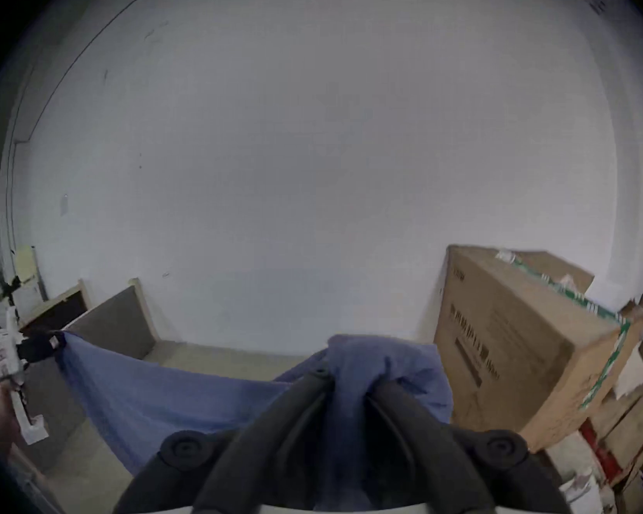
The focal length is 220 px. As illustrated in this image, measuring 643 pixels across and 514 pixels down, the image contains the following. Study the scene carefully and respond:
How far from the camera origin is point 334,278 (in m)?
0.829

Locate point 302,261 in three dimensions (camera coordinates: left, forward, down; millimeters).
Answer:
(71, 824, 17)

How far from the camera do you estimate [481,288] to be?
50.5 centimetres

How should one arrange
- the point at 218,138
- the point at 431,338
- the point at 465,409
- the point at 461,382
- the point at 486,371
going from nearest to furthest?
the point at 486,371 → the point at 465,409 → the point at 461,382 → the point at 218,138 → the point at 431,338

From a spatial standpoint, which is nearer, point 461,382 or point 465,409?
point 465,409

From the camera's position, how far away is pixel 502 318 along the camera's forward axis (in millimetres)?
392

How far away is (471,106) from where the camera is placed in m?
0.554

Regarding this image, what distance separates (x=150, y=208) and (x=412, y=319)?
4.264 ft

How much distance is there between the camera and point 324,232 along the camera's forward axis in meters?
0.783

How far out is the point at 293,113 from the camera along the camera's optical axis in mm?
664

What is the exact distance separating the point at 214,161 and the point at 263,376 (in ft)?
2.888

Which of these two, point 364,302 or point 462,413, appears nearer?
point 462,413

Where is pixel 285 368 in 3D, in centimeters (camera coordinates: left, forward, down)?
(16.3, 85.6, 47.2)

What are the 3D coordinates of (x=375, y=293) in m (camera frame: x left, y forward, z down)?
(-0.208, 0.829, 0.141)

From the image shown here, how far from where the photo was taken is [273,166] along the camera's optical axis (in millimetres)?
732

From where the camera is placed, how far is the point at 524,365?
0.924ft

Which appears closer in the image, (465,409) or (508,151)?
(465,409)

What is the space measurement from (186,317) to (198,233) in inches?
18.23

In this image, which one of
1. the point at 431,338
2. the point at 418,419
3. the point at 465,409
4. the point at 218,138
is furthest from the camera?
the point at 431,338

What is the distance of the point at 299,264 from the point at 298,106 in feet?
1.907

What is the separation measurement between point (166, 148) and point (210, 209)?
1.245 ft

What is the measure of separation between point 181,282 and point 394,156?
105.4 centimetres

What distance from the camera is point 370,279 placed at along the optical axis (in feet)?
2.670
